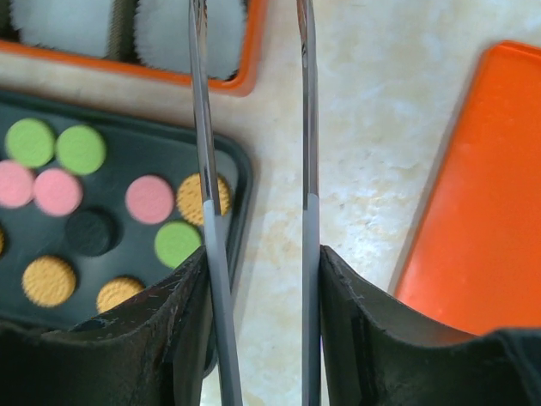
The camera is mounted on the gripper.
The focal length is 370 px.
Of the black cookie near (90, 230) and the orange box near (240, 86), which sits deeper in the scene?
black cookie
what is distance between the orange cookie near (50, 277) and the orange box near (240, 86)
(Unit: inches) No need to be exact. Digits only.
10
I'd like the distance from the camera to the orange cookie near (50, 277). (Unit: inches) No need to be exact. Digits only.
14
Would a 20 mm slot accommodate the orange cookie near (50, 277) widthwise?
no
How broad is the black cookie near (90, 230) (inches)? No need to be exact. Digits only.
2
